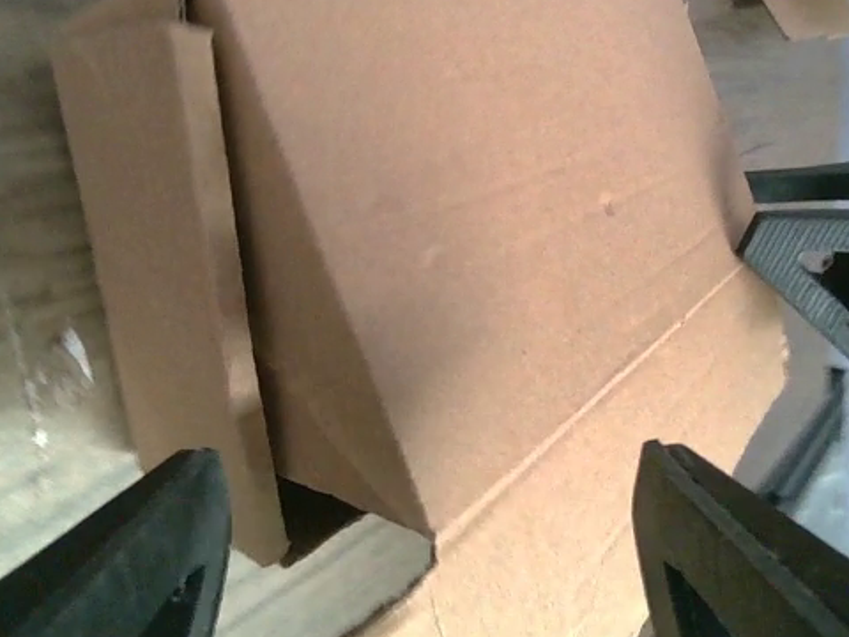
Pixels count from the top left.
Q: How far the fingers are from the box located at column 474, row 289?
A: 3.4 centimetres
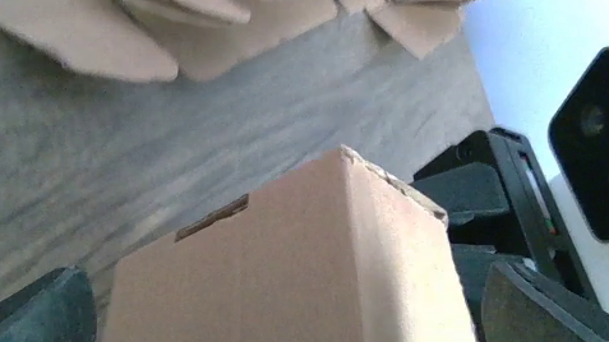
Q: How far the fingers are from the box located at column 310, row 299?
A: 1.2 centimetres
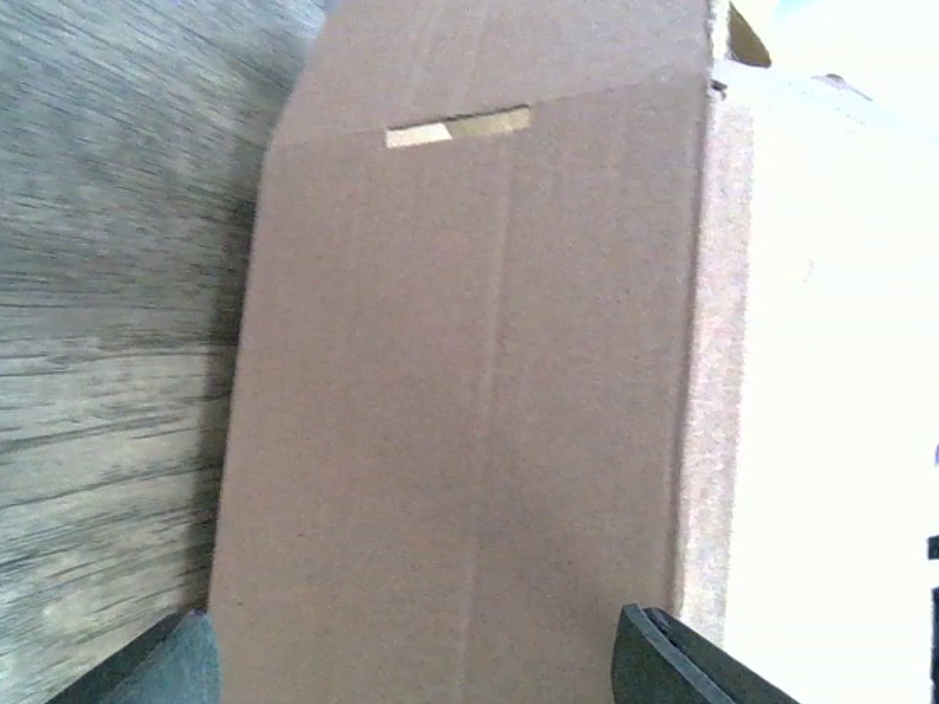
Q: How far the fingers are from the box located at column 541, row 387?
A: 4.3 centimetres
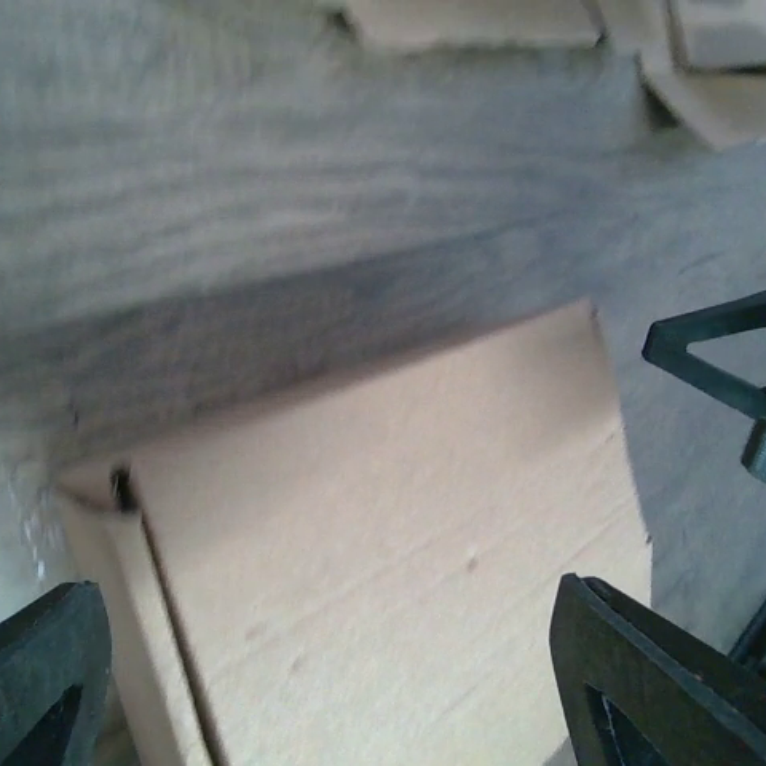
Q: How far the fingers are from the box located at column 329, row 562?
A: 4.8 centimetres
